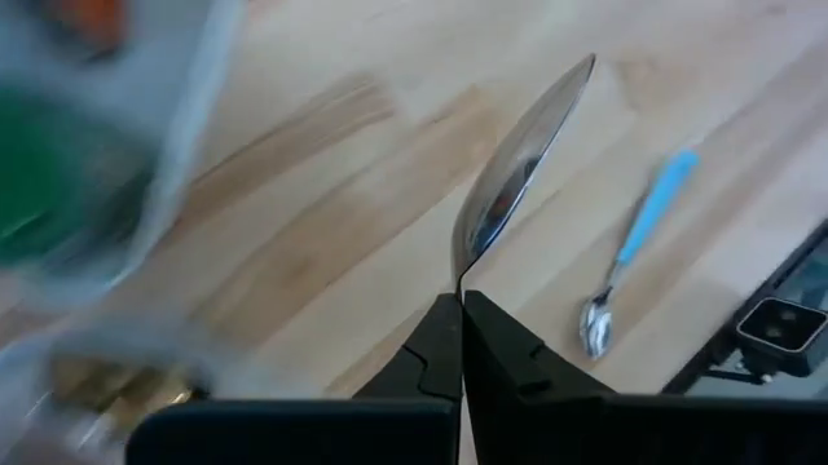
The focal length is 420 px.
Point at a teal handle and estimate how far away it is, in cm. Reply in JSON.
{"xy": [674, 173], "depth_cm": 28.8}
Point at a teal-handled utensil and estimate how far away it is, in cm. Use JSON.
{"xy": [597, 314], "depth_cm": 27.9}
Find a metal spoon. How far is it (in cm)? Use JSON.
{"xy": [505, 180], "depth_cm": 10.2}
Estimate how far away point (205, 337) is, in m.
0.215
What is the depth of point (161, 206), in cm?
20.2
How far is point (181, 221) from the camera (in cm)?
20.6
